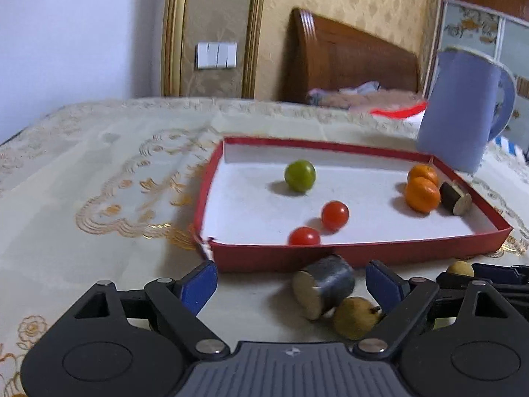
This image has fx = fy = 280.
the dark cane stub aperture needed: 4 centimetres
point-to-point distance the dark cane stub @ column 324, row 291–the brown fruit @ column 356, row 318: 3 centimetres
the brown fruit observed depth: 15 centimetres
camera range to the dark cane stub: 16 centimetres
